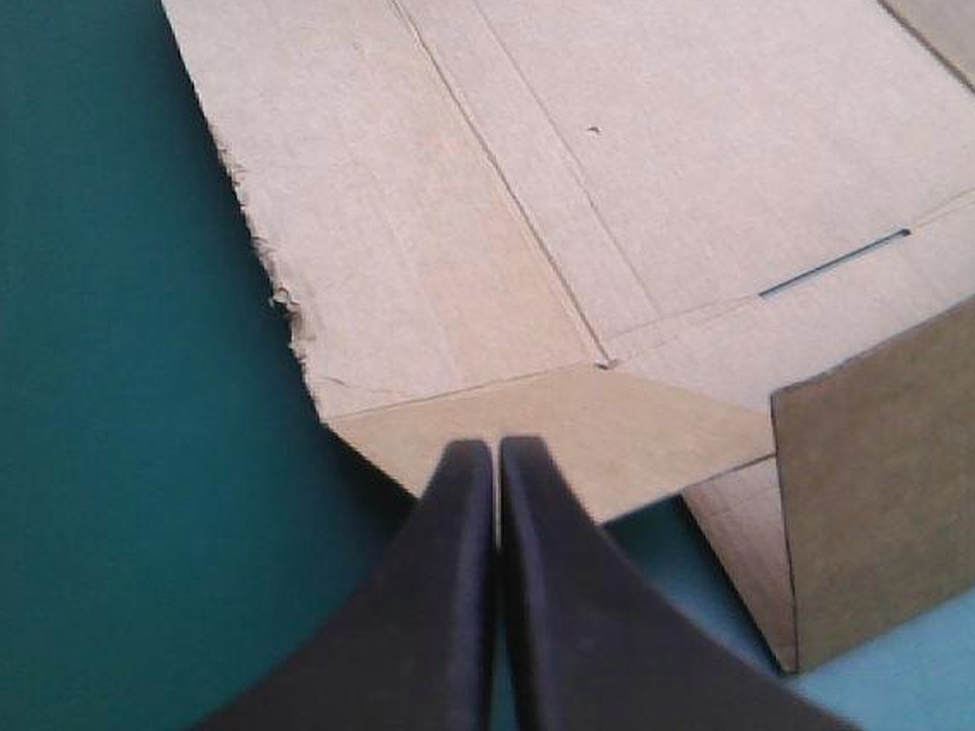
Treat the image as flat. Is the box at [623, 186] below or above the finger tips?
Above.
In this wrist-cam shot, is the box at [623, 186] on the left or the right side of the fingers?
Right.
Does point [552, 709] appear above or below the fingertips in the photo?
Below.
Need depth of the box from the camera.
32.1 cm.
